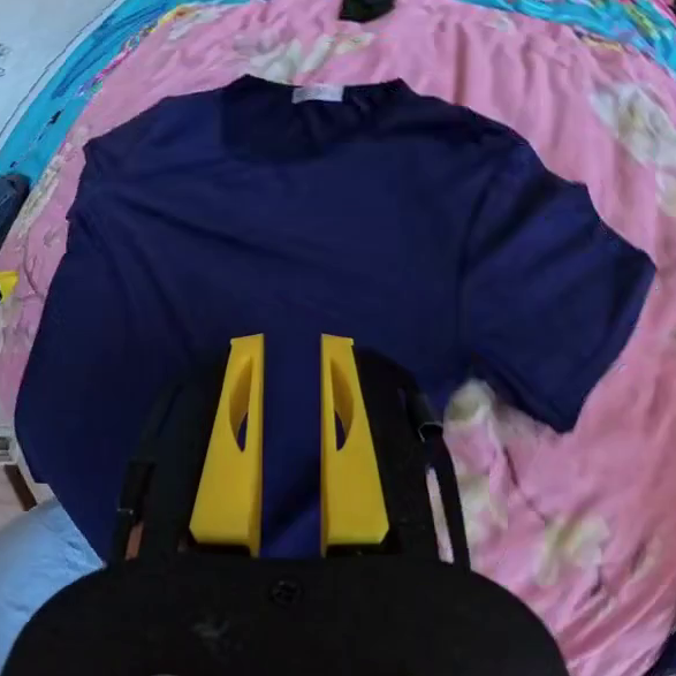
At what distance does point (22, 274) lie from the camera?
36.9 cm

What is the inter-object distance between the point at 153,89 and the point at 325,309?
49.1 centimetres

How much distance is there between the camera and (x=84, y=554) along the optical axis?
1.244 ft

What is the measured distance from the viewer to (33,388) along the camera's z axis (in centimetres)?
31.8

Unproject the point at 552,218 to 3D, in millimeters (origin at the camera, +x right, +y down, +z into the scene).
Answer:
(177, -94, 225)

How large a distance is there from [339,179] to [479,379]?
0.684ft

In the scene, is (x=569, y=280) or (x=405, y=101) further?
(x=405, y=101)

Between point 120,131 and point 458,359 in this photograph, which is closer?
point 458,359

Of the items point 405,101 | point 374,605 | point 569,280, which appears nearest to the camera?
point 374,605

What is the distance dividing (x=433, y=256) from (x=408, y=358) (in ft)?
0.272

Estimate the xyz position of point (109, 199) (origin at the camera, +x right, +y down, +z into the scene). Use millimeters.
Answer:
(-297, -188, 336)

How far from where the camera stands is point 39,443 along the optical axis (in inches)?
12.05

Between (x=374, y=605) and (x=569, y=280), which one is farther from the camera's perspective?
(x=569, y=280)

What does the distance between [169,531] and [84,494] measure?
370mm

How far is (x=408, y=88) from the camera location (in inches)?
10.84

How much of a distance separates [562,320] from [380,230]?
16.1cm

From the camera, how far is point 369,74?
0.288m

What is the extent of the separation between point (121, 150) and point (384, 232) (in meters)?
0.411

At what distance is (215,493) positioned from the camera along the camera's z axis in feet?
0.207

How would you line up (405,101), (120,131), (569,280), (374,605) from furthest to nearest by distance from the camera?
1. (120,131)
2. (405,101)
3. (569,280)
4. (374,605)

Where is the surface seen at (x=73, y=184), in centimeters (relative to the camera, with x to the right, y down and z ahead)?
(-44.1, -26.8, 39.1)

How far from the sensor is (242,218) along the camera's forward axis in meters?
0.295

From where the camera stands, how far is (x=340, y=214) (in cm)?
27.2
